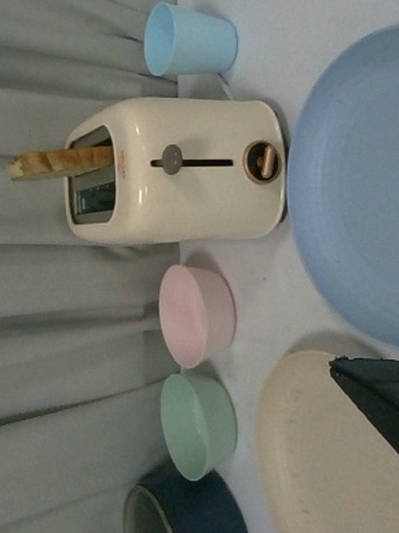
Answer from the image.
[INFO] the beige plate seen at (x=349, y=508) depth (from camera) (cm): 48.6
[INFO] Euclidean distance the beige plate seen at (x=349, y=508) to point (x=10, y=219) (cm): 42.7
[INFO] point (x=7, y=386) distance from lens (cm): 62.6
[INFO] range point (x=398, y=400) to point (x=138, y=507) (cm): 65.1
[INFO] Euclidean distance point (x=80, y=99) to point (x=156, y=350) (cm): 32.6
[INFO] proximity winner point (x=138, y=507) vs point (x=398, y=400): point (x=398, y=400)
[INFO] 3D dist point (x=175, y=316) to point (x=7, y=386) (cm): 20.5
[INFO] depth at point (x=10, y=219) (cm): 58.6
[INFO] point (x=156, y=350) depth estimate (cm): 72.2
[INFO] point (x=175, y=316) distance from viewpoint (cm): 68.8
